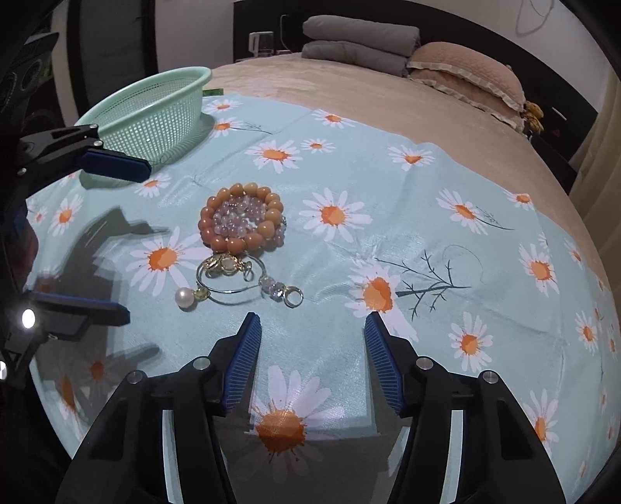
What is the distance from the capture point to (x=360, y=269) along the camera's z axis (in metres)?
0.153

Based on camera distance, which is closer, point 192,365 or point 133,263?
point 192,365

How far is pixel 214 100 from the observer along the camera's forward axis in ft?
1.110

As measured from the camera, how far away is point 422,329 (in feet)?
0.423

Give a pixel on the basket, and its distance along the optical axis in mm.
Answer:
[154, 112], 164 mm

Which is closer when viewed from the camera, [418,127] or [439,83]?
[418,127]

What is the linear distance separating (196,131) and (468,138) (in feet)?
1.614

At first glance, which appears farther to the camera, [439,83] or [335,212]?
[439,83]

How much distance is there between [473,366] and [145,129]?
13.48 inches

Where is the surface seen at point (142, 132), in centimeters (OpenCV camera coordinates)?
(-17.1, -13.0, 17.4)

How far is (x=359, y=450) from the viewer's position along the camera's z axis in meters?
0.085

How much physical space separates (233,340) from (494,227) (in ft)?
0.806

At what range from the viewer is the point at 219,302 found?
0.426 feet

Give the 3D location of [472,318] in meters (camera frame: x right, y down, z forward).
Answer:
(0.112, 0.041, 0.132)

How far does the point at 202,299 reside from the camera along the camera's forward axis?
0.129m

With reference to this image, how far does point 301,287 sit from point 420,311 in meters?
0.076

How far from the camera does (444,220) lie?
182mm

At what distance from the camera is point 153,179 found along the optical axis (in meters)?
0.197
